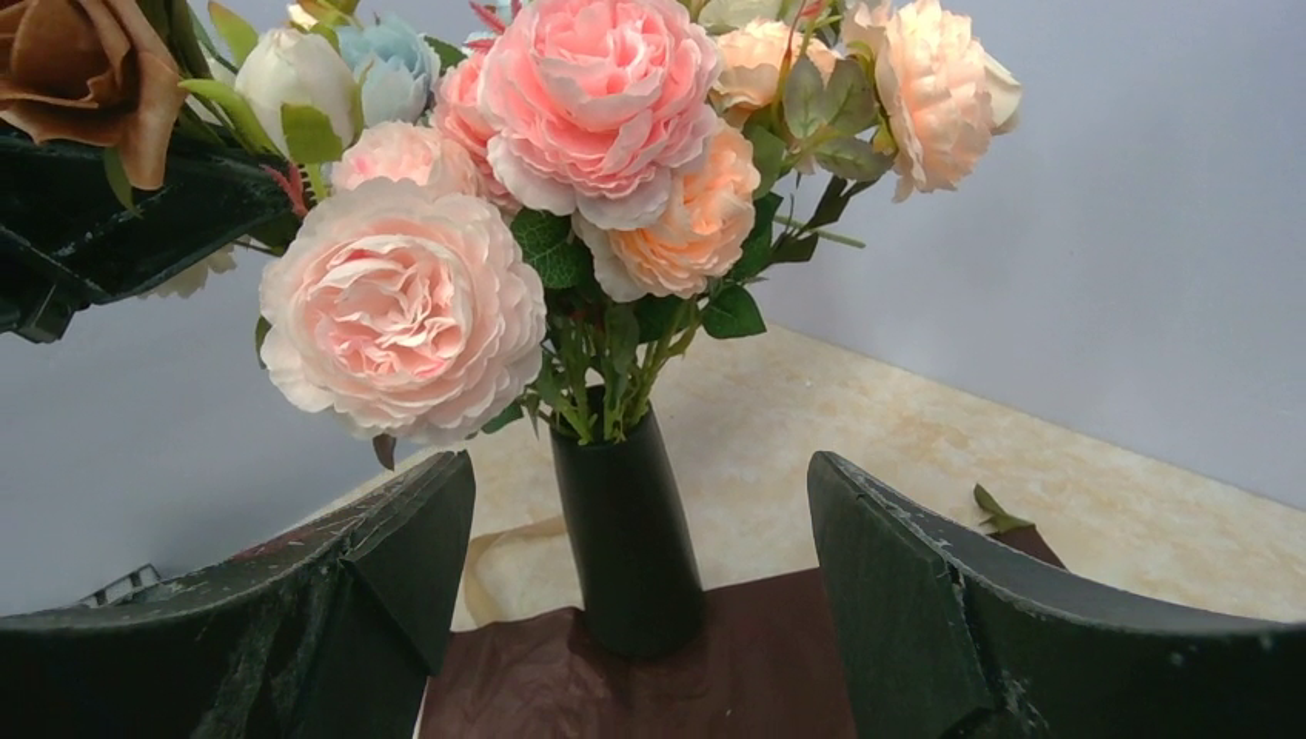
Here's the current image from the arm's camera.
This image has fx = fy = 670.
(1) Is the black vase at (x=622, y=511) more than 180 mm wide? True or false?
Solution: false
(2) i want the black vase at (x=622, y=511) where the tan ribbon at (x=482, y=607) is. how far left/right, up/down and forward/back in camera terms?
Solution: left: 130 mm; down: 112 mm; forward: 134 mm
